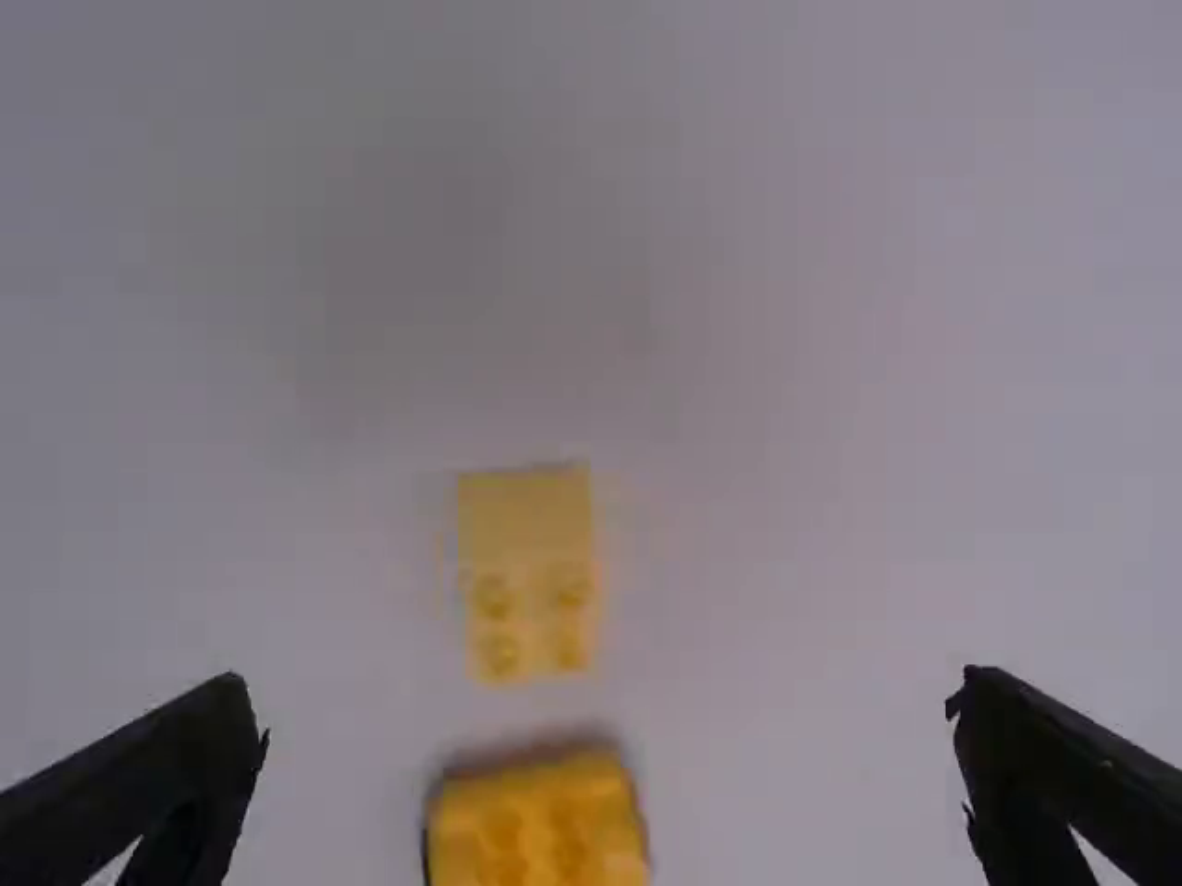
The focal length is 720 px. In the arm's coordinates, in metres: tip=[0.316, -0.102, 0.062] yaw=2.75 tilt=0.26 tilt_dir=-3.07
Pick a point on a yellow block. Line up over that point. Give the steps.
Yellow block: at (527, 574)
Going straight down, the gripper lands at: (525, 473)
Gap right in the picture ≈ -0.003 m
Gap up in the picture ≈ -0.020 m
Picture right, in the arm's axes = (cos(yaw), sin(yaw)) = (cos(2.75), sin(2.75)) = (-0.924, 0.382)
Picture up, in the arm's axes = (-sin(yaw), cos(yaw)) = (-0.382, -0.924)
Move = gap right · picture right + gap up · picture up = -0.003 · (-0.924, 0.382) + (-0.020) · (-0.382, -0.924) = (0.010, 0.017) m
New position = tip + move = (0.316, -0.102) + (0.010, 0.017) = (0.326, -0.085) m
Distance to move = √(0.010² + 0.017²) = 0.01972 m
Already lined up (within 0.02 m)? 0.01972 < 0.02, so yes
